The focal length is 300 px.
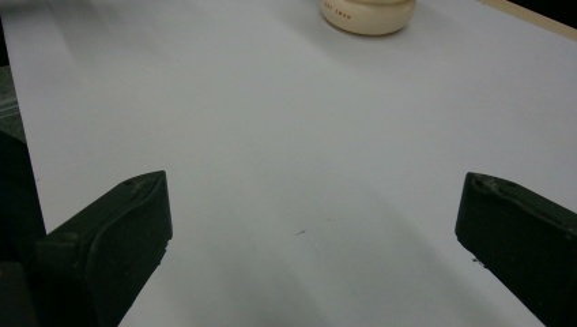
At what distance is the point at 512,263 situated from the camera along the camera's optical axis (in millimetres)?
73

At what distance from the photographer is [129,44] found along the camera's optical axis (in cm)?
28.4

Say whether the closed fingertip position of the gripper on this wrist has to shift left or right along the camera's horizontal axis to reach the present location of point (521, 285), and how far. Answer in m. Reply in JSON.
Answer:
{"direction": "right", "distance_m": 0.048}

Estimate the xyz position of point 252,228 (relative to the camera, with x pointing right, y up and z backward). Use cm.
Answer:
(-2.1, -3.8, -17.2)

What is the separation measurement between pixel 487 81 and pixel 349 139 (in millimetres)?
158

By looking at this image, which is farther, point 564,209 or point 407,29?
point 407,29

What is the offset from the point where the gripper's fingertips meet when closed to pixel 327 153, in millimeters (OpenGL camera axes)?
(19, 13, -97)

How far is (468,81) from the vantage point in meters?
0.267

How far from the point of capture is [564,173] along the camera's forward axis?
20.5 cm

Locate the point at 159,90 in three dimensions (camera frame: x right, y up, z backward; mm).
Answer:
(-106, 60, -244)

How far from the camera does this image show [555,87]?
266 millimetres

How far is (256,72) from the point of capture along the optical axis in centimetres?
26.4

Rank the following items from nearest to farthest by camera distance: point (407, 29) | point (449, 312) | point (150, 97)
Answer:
point (449, 312) < point (150, 97) < point (407, 29)

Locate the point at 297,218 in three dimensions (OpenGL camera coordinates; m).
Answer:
(0.006, -0.033, -0.177)

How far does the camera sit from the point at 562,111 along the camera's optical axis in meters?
0.247

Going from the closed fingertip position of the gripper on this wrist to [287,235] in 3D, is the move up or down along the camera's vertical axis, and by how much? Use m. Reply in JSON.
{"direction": "down", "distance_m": 0.035}

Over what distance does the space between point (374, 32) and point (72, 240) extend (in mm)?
314

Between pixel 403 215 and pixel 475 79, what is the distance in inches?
6.84

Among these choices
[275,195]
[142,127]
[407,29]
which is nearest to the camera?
[275,195]

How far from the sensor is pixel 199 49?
28.3 centimetres

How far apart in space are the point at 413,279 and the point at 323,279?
48 mm

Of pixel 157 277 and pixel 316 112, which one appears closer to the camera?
pixel 157 277

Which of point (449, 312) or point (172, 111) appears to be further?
point (172, 111)

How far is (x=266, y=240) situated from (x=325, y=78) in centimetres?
15.8

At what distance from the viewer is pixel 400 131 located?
22.5 cm

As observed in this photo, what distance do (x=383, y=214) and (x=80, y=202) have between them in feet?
0.602

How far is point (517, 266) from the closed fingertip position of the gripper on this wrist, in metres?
0.065
